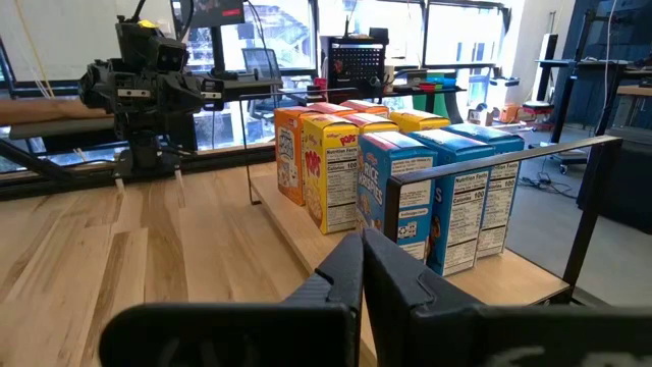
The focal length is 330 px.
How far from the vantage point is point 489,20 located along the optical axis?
14.741ft

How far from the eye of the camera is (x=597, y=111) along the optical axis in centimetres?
329.2

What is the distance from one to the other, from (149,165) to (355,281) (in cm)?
71.5

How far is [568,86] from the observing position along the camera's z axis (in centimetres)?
324.4

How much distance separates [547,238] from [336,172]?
2.159 m

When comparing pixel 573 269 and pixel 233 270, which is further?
pixel 233 270

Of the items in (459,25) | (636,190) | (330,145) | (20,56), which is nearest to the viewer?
(330,145)

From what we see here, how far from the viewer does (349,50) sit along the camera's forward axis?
2.445 meters

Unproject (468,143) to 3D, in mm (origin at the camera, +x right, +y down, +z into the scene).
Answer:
(115, -35, 277)

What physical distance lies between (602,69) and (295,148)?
3477mm

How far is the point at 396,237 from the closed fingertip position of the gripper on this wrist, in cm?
16.5

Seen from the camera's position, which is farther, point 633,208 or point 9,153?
point 633,208

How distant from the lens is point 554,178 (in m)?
2.935

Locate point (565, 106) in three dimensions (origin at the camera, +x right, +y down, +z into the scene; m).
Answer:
(2.407, -0.798, 3.348)

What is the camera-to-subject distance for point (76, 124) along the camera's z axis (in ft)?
2.960

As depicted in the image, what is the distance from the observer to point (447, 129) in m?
0.329

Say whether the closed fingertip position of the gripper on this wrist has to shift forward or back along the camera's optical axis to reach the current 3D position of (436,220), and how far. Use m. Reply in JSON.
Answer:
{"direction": "forward", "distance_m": 0.178}

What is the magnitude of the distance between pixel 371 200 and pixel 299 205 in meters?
0.170

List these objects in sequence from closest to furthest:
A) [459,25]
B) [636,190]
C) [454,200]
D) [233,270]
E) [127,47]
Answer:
[454,200], [233,270], [127,47], [636,190], [459,25]

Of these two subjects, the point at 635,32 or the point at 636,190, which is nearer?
the point at 636,190

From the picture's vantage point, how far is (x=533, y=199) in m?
2.552

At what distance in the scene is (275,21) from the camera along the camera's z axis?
11.668 feet

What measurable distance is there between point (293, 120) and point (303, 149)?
4.1 cm

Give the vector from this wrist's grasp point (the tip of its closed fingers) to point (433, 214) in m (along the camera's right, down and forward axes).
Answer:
(0.079, 0.008, 0.179)

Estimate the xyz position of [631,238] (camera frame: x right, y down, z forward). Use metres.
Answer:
(1.847, 0.329, 2.010)

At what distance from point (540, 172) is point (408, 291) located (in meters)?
3.627

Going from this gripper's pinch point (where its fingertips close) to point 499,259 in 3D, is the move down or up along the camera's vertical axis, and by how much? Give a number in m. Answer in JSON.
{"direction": "down", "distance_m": 0.056}
